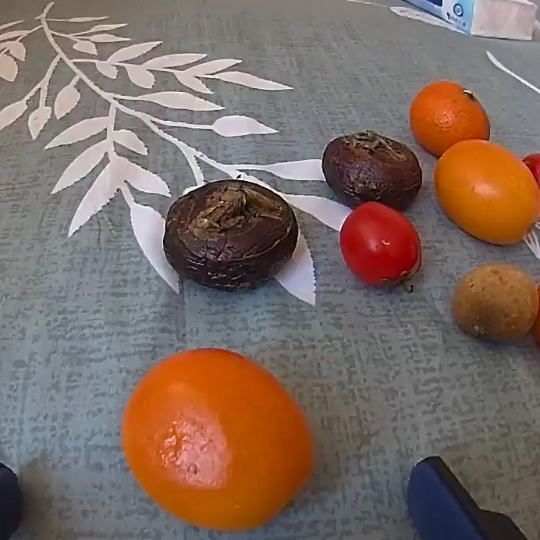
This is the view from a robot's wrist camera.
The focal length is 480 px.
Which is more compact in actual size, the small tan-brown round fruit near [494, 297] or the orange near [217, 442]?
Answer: small tan-brown round fruit
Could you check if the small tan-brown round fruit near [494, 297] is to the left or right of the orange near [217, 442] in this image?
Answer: right
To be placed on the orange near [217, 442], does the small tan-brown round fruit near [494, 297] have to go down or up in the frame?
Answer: down
